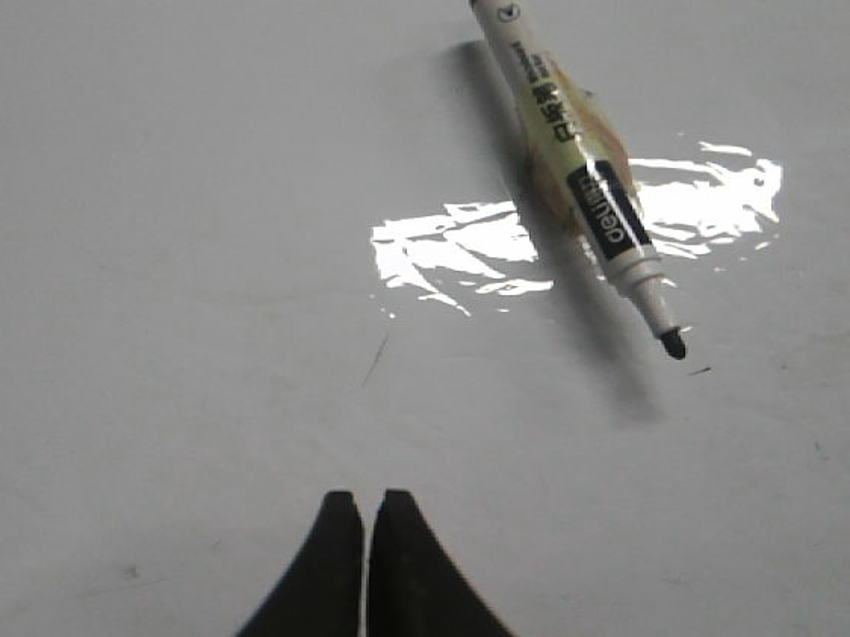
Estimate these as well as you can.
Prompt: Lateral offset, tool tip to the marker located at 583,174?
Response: 6.2 centimetres to the right

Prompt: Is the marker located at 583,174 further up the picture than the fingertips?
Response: yes

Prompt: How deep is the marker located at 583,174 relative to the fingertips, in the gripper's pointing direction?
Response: 11.3 centimetres

